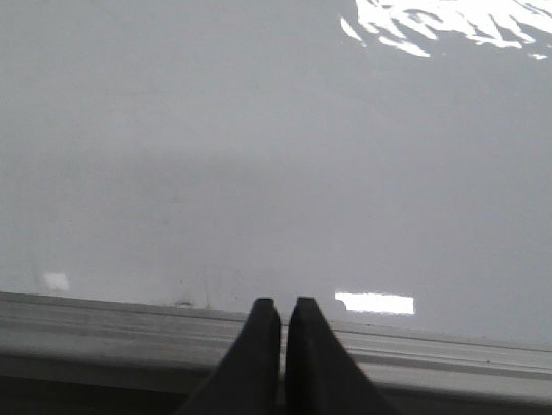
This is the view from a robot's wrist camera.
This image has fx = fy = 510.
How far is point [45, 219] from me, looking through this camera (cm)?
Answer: 18.5 cm
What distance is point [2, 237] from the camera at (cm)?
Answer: 18.6 cm
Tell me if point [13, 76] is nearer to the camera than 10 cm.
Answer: nope
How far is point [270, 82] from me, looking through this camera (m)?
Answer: 0.182 m
